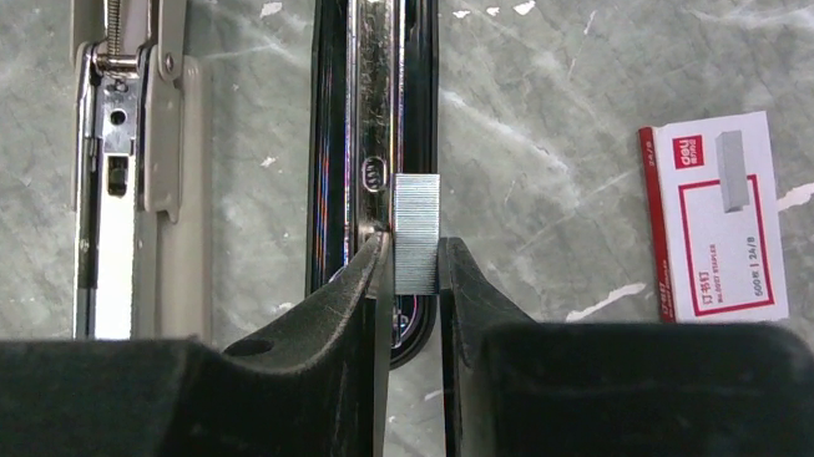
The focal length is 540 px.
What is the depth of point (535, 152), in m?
0.18
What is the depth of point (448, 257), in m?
0.12
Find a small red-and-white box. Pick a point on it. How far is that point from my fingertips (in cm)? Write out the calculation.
Where the fingertips would meet: pixel (420, 248), depth ~ 14.9 cm
Small red-and-white box: pixel (708, 157), depth ~ 17.2 cm
Forward = object depth - fingertip depth = 17.2 - 14.9 = 2.3 cm
Right of the fingertips ~ 9.1 cm
Down from the fingertips ~ -2.6 cm
Straight-line distance = sqrt(forward**2 + right**2 + down**2) = sqrt(2.3**2 + 9.1**2 + (-2.6)**2) = 9.7 cm
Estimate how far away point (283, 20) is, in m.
0.17
